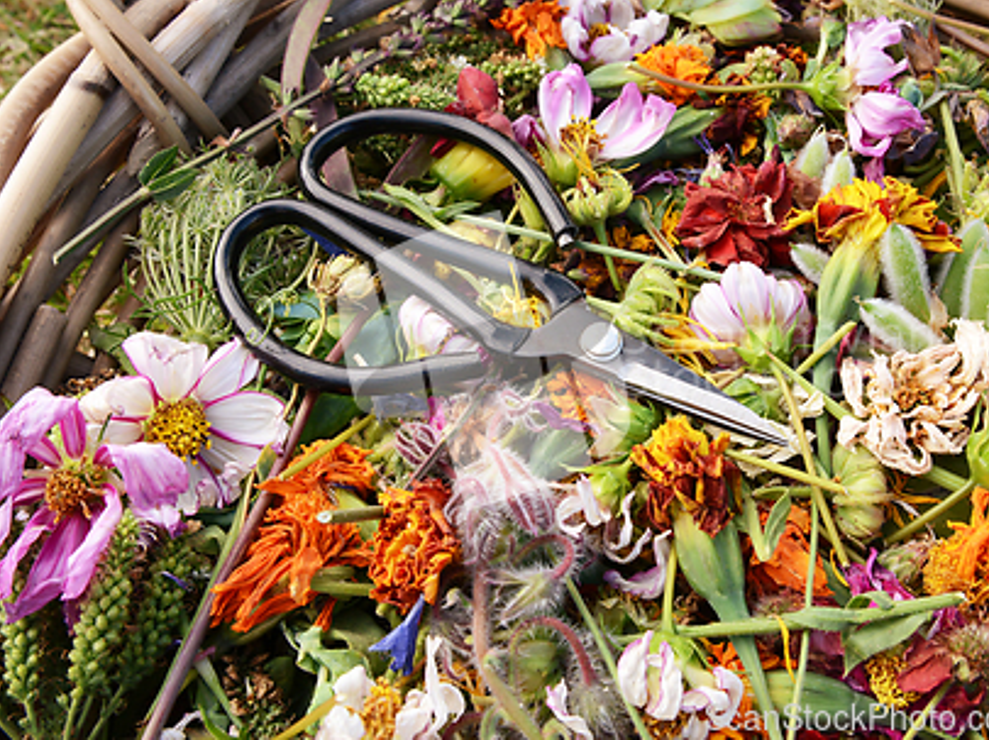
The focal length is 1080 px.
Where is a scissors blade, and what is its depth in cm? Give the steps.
Pixel: (643, 370)
Edge pixels: (536, 328), (787, 440)
Apparent size = sqrt((787 - 536)**2 + (440 - 328)**2) = 275 px
Real size ~ 7.7 cm
Distance = focal length * real size / apparent size = 1080 * 7.7 / 275 = 30.2 cm
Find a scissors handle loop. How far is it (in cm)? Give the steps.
Pixel: (435, 130)
Edge pixels: (316, 135), (560, 196)
Apparent size = sqrt((560 - 316)**2 + (196 - 135)**2) = 252 px
Real size ~ 7.9 cm
Distance = focal length * real size / apparent size = 1080 * 7.9 / 252 = 33.9 cm
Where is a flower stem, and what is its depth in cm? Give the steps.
Pixel: (821, 619)
Edge pixels: (680, 633), (963, 602)
Apparent size = sqrt((963 - 680)**2 + (633 - 602)**2) = 285 px
Real size ~ 7.2 cm
Distance = focal length * real size / apparent size = 1080 * 7.2 / 285 = 27.3 cm
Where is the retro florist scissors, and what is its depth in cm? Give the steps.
Pixel: (460, 311)
Edge pixels: (250, 208), (782, 438)
Apparent size = sqrt((782 - 250)**2 + (438 - 208)**2) = 580 px
Real size ~ 16.7 cm
Distance = focal length * real size / apparent size = 1080 * 16.7 / 580 = 31.1 cm
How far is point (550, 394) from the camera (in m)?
0.304
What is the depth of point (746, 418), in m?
0.290
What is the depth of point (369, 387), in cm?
29.9
